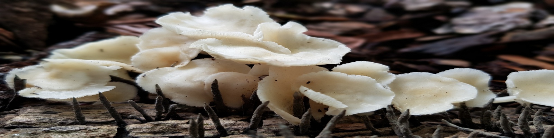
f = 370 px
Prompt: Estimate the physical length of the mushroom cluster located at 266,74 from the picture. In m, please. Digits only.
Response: 0.170

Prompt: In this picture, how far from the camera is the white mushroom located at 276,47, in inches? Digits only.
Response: 4.6

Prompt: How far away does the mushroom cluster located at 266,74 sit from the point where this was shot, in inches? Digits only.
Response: 4.7

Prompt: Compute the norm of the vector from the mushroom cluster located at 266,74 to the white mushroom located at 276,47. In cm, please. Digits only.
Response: 0.9

